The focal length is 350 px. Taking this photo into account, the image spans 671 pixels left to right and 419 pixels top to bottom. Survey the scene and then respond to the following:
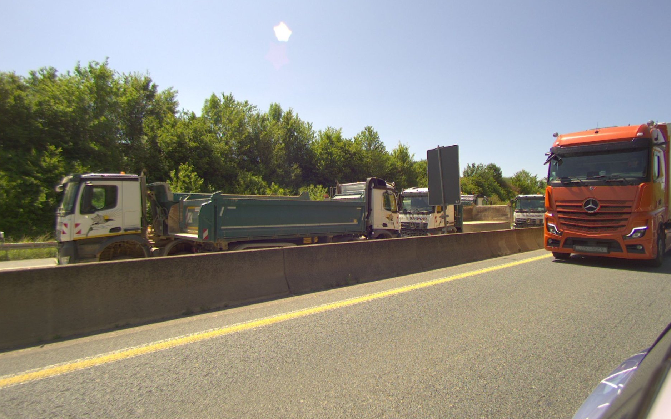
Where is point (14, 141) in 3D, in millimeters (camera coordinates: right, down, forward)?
(-24008, -4870, 25982)

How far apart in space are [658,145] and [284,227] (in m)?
10.2

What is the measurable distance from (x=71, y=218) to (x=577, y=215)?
13987 mm

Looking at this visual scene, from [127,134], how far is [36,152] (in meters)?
8.35

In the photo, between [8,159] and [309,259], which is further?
[8,159]

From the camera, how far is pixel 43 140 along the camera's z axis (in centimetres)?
2434

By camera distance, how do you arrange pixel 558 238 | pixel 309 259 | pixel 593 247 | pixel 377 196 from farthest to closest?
pixel 377 196 > pixel 558 238 > pixel 593 247 > pixel 309 259

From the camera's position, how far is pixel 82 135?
27757mm

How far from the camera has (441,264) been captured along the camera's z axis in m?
9.46

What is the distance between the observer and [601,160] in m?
11.2

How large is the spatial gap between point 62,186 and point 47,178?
15450 millimetres

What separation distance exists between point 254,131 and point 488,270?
3304 cm

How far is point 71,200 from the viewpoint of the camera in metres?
9.69

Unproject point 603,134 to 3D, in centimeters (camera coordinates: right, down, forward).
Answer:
(728, -197, 978)

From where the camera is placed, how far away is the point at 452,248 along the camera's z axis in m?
10.2

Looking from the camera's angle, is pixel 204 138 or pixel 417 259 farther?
pixel 204 138

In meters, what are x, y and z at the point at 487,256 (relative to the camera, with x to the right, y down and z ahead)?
(4.79, 1.41, 11.30)

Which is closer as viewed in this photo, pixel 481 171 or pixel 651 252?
pixel 651 252

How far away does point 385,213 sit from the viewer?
46.9 ft

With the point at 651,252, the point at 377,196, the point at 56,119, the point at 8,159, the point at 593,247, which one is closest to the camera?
the point at 651,252

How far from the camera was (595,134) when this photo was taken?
989cm

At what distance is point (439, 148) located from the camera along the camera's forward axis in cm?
1278

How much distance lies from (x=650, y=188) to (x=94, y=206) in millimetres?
14679
